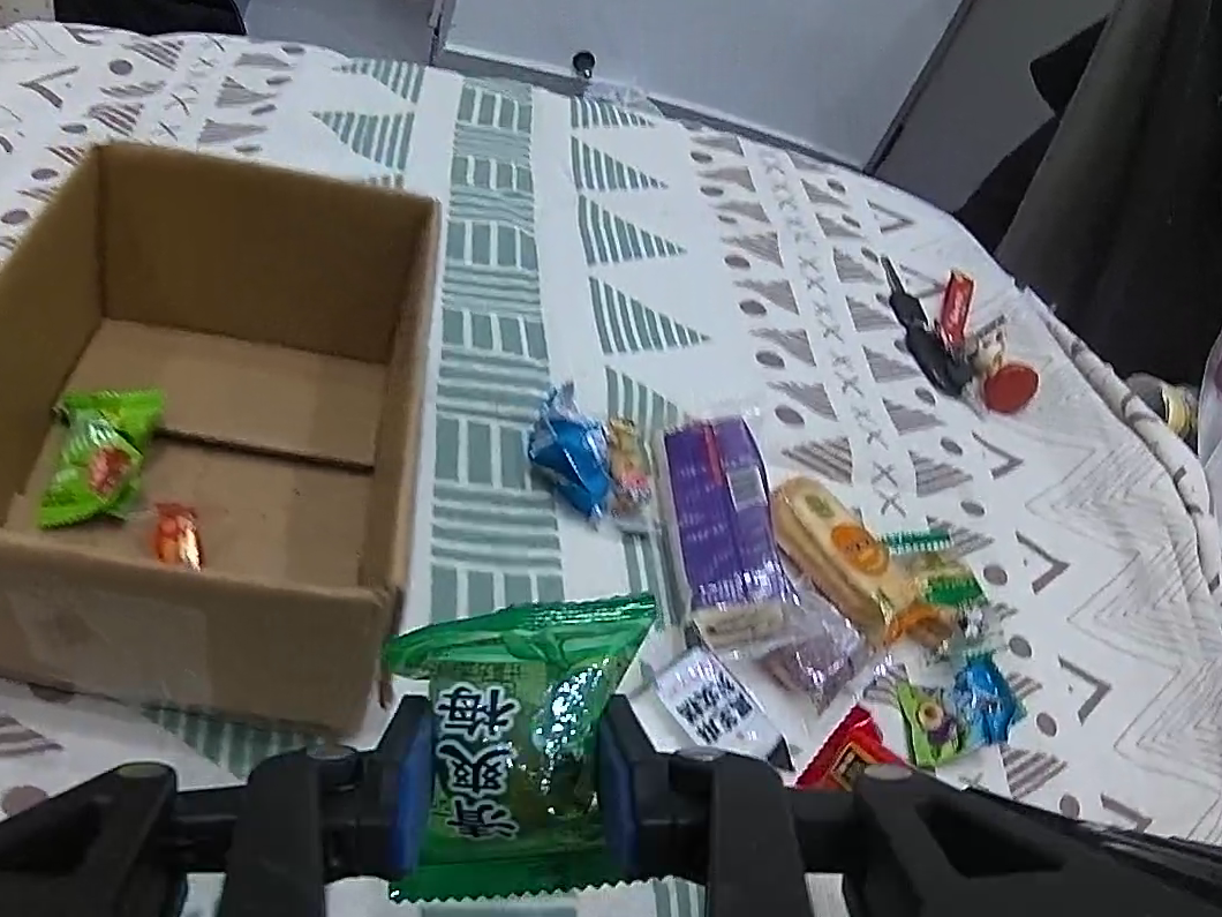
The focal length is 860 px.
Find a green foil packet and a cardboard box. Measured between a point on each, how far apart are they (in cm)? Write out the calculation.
Green foil packet: at (523, 721), depth: about 13.9 cm
Cardboard box: at (149, 629), depth: about 22.2 cm
Offset across the image: about 10.3 cm
Depth offset = 22.2 - 13.9 = 8.3 cm
Distance = sqrt(offset across the image^2 + depth offset^2) = sqrt(10.3^2 + 8.3^2) = 13.2 cm
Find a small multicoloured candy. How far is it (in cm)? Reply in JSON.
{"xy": [627, 461], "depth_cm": 39.9}
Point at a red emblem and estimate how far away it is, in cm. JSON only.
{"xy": [103, 461], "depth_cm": 30.7}
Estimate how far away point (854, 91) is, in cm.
154.0
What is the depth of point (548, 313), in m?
0.472
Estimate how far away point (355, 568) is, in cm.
33.8
